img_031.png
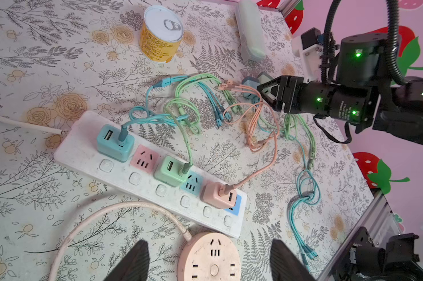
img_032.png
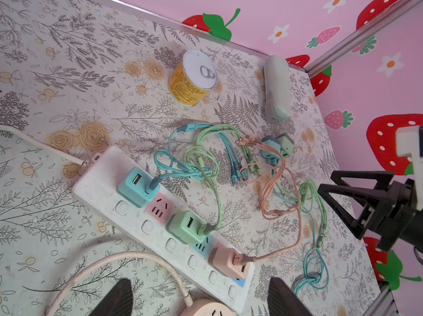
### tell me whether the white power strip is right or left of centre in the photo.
left

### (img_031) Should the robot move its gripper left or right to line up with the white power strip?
left

